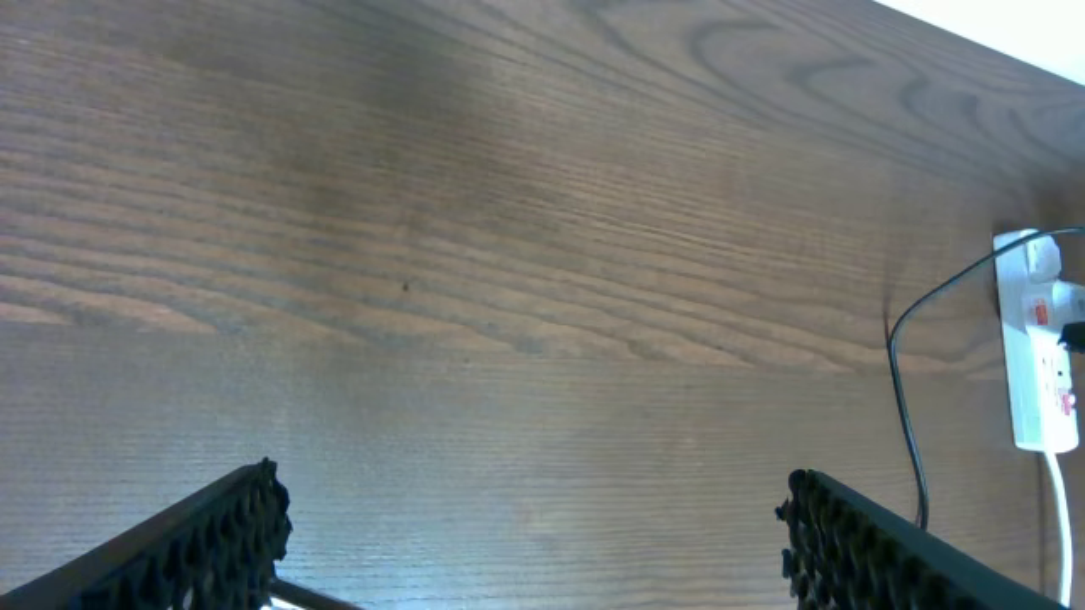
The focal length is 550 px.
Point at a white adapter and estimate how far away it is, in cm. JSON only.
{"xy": [1041, 302], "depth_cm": 48.8}
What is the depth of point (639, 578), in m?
0.349
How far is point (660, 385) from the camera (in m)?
0.374
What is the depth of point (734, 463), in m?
0.388
